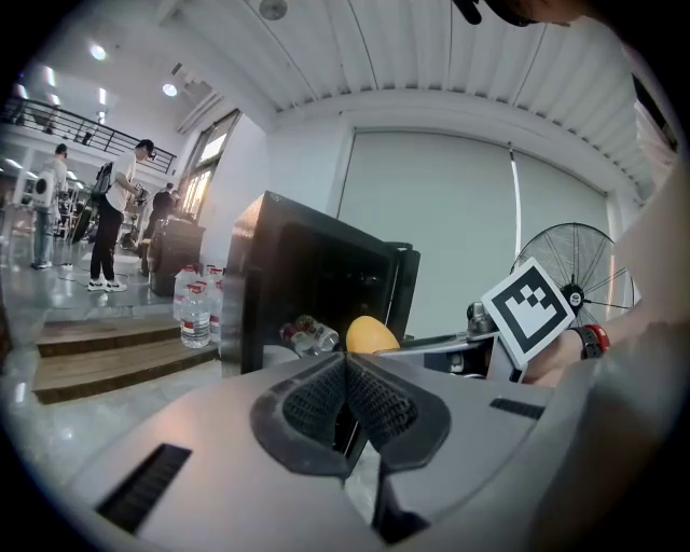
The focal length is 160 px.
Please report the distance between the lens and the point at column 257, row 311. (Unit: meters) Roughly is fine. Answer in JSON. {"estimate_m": 0.23}
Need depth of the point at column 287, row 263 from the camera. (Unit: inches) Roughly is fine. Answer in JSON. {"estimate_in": 22}
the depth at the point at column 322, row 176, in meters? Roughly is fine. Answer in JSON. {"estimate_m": 1.57}
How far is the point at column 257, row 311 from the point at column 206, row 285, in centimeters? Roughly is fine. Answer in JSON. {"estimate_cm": 153}
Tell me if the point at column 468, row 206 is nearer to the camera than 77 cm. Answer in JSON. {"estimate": false}
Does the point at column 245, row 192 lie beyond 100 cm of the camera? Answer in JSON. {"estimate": true}
